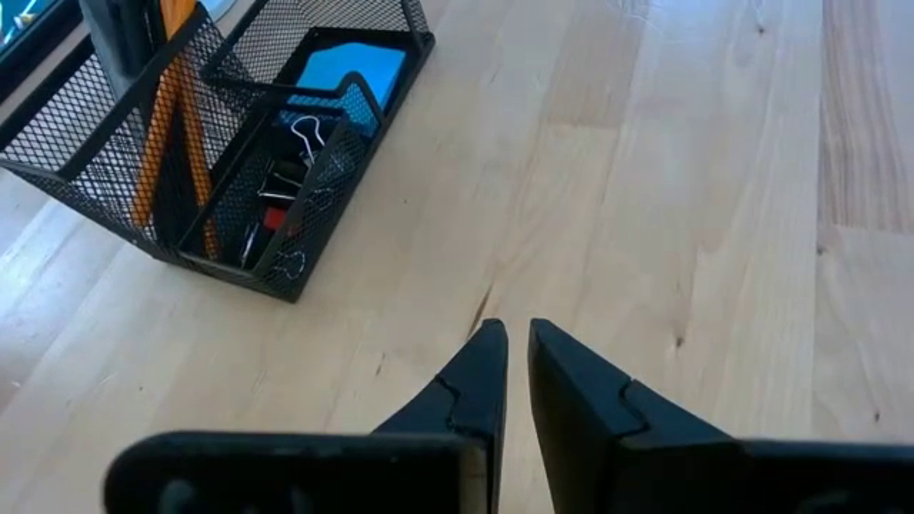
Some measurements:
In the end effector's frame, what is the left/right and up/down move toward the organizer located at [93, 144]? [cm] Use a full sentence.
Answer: The alignment correction needed for the organizer located at [93, 144] in the gripper's frame is 16.5 cm left and 3.6 cm up.
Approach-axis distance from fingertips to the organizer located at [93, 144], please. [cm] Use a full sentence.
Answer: Ignoring sideways offset, the organizer located at [93, 144] is ahead of the fingertips along the gripper's axis by 10.0 cm.
